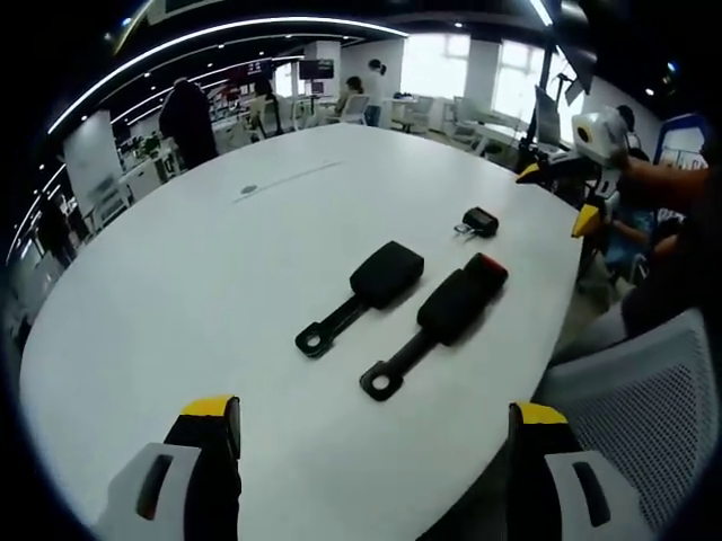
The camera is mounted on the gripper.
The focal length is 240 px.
Estimate depth: the surface at x=487, y=259.
Answer:
0.261 m
Estimate depth: the surface at x=519, y=339.
Answer:
0.223 m
Estimate depth: the surface at x=407, y=397.
Answer:
0.186 m
Estimate depth: the surface at x=238, y=300.
Answer:
0.243 m
Estimate depth: the surface at x=522, y=223.
Answer:
0.385 m
